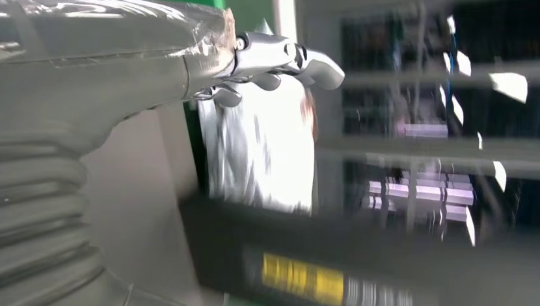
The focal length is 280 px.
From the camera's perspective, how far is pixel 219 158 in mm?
395

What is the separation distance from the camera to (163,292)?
0.346 m

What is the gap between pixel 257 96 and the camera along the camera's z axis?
17.33 inches

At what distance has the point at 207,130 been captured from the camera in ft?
1.323

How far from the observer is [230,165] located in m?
0.397
